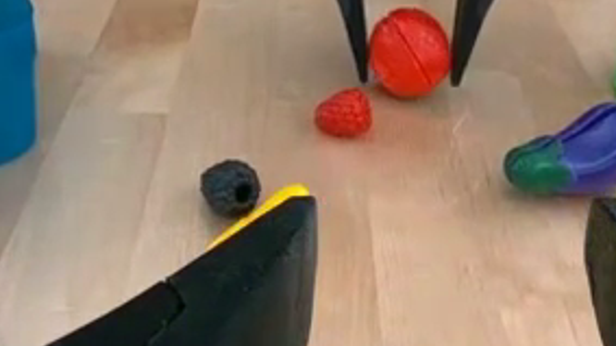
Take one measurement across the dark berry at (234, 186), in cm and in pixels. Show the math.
True size ~ 2.3 cm
Edge pixels: (205, 201), (258, 175)
Size in the image = sqrt((258 - 205)**2 + (201 - 175)**2) = 59 px
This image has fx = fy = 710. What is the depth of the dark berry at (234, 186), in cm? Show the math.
Depth = focal length * true size / size in the image = 710 * 2.3 / 59 = 27.7 cm
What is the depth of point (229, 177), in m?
0.281
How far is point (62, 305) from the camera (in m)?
0.244
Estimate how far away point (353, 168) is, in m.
0.324
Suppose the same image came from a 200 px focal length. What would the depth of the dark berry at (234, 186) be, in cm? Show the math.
Depth = focal length * true size / size in the image = 200 * 2.3 / 59 = 7.8 cm
